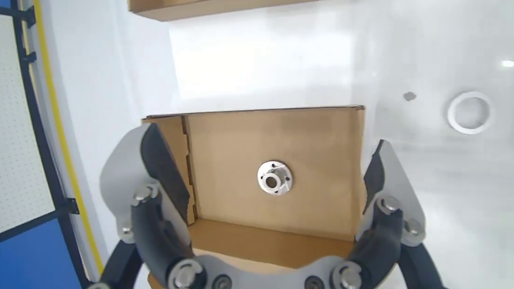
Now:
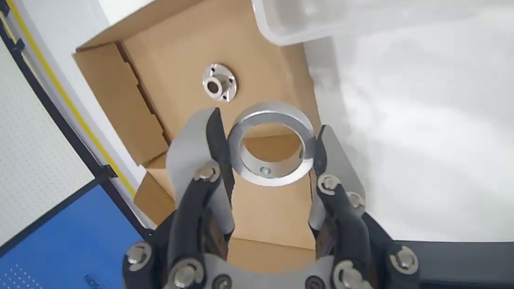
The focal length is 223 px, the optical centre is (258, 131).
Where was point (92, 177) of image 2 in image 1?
[52, 209]
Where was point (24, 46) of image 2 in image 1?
[35, 60]
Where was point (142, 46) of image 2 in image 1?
[205, 125]
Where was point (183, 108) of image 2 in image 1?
[225, 188]
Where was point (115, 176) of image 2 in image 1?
[77, 212]
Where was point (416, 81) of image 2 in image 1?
[452, 221]
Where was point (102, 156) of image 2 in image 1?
[71, 188]
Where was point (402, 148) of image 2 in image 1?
hidden
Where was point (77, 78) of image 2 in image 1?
[80, 105]
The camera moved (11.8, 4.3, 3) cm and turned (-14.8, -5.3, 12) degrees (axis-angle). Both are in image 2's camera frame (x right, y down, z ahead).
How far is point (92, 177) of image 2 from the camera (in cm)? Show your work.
Same point in image 1: (52, 209)
Lens distortion: too large to triangulate
Estimated depth ≈ 177.4 cm
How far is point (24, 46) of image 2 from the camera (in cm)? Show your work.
Same point in image 1: (35, 60)
Lens distortion: too large to triangulate
Estimated depth ≈ 147.7 cm
